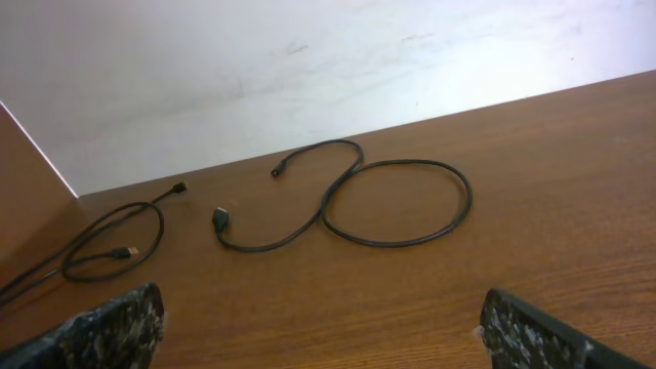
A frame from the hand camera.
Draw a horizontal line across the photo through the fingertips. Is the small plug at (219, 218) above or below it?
In the photo, the small plug at (219, 218) is above the fingertips.
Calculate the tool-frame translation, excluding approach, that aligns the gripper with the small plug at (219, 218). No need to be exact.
Shift 15 centimeters to the left and 17 centimeters down.
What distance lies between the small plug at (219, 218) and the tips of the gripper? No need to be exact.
The small plug at (219, 218) is 39 centimeters away.
